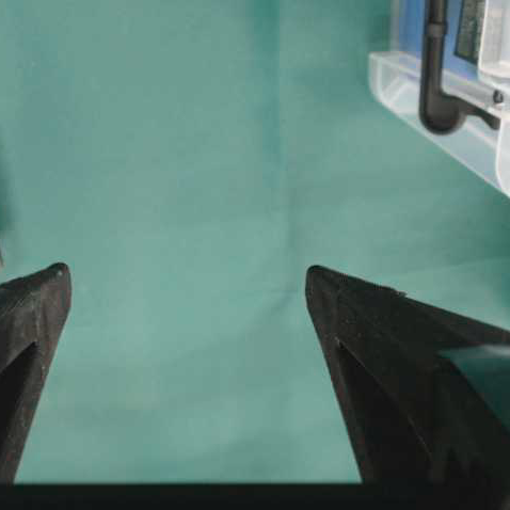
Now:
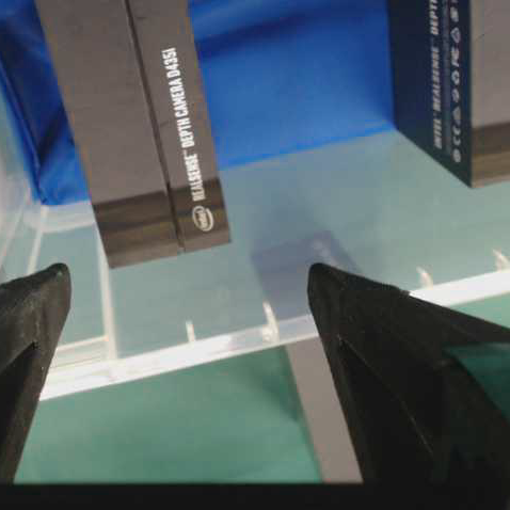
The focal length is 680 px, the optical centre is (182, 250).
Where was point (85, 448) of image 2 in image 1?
hidden
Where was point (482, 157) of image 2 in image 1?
out of view
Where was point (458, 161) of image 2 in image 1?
out of view
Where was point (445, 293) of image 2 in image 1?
out of view
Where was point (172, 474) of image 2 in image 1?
hidden
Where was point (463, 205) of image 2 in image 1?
out of view
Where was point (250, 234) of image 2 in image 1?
out of view
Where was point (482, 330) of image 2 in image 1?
on the gripper
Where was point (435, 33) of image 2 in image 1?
out of view
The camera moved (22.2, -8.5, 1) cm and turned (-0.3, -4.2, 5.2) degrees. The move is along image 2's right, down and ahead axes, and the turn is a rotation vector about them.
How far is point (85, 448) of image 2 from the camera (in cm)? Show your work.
In image 1: hidden, so can't triangulate
Depth by eye ≈ 46.9 cm
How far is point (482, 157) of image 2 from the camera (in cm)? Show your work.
In image 1: out of view, so can't triangulate
Depth by eye ≈ 28.1 cm
